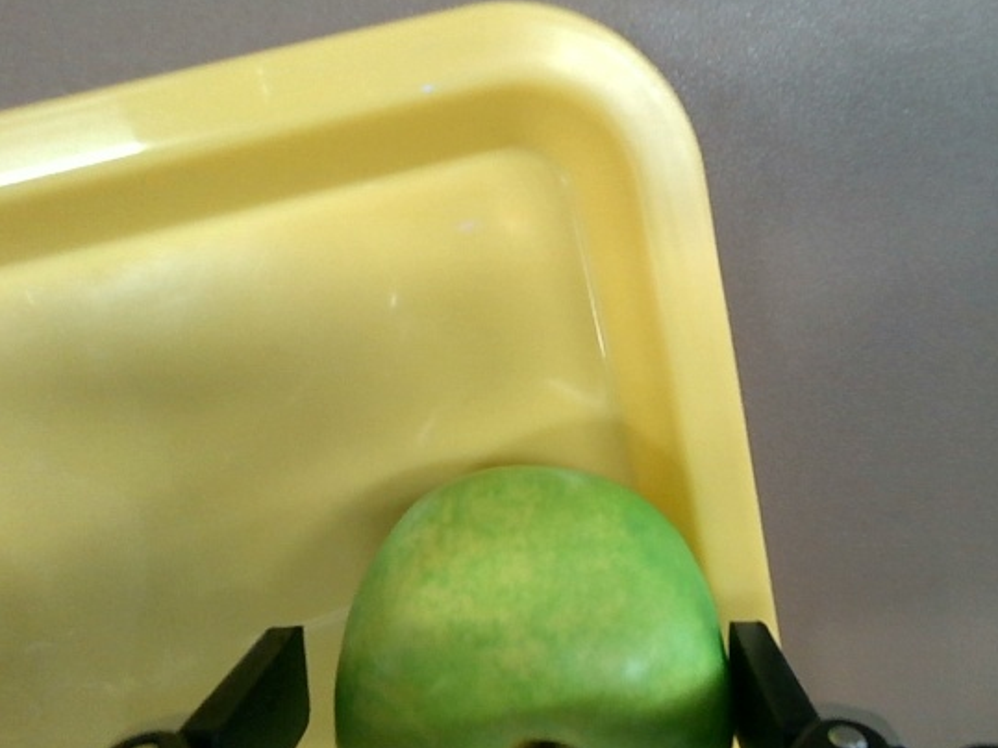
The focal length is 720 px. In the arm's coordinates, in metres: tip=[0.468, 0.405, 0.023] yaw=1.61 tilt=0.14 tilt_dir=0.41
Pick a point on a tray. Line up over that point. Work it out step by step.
Tray: pixel (295, 286)
Where the gripper would land: (517, 637)
Offset right in the picture ≈ -0.048 m
Offset up in the picture ≈ 0.079 m
Picture right, in the arm's axes = (cos(yaw), sin(yaw)) = (cos(1.61), sin(1.61)) = (-0.039, 0.999)
Picture up, in the arm's axes = (-sin(yaw), cos(yaw)) = (-0.999, -0.039)
Move = offset right × picture right + offset up × picture up = -0.048 × (-0.039, 0.999) + 0.079 × (-0.999, -0.039) = (-0.077, -0.051) m
New position = tip + move = (0.468, 0.405) + (-0.077, -0.051) = (0.391, 0.354) m
Distance to move = √((-0.077)² + (-0.051)²) = 0.092 m
Lined up before moving (within 0.02 m)? 0.092 ≥ 0.02, so no
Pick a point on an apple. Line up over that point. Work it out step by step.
Apple: pixel (534, 652)
Where the gripper would land: (517, 637)
Offset right in the picture ≈ 0.004 m
Offset up in the picture ≈ 0.025 m (measured parallel to the ground, though from here the point appears below the landing spot)
Picture right, in the arm's axes = (cos(yaw), sin(yaw)) = (cos(1.61), sin(1.61)) = (-0.039, 0.999)
Picture up, in the arm's axes = (-sin(yaw), cos(yaw)) = (-0.999, -0.039)
Move = offset right × picture right + offset up × picture up = 0.004 × (-0.039, 0.999) + 0.025 × (-0.999, -0.039) = (-0.025, 0.003) m
New position = tip + move = (0.468, 0.405) + (-0.025, 0.003) = (0.443, 0.408) m
Distance to move = √((-0.025)² + 0.003²) = 0.025 m
Lined up before moving (within 0.02 m)? 0.025 ≥ 0.02, so no
